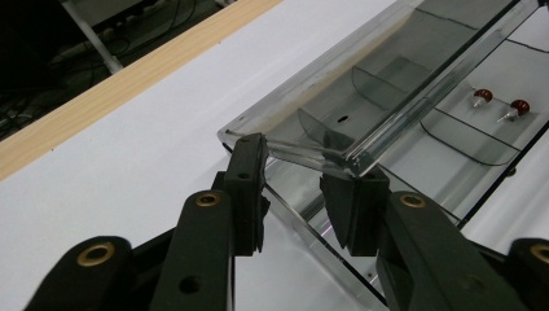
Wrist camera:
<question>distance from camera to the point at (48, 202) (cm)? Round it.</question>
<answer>Maybe 23 cm.</answer>
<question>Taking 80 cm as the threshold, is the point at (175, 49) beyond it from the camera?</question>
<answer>No</answer>
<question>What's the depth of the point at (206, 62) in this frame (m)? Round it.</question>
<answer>About 0.30 m.</answer>
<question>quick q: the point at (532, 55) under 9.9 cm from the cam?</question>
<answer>No</answer>
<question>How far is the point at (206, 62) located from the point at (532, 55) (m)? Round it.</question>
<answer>Just about 0.29 m.</answer>
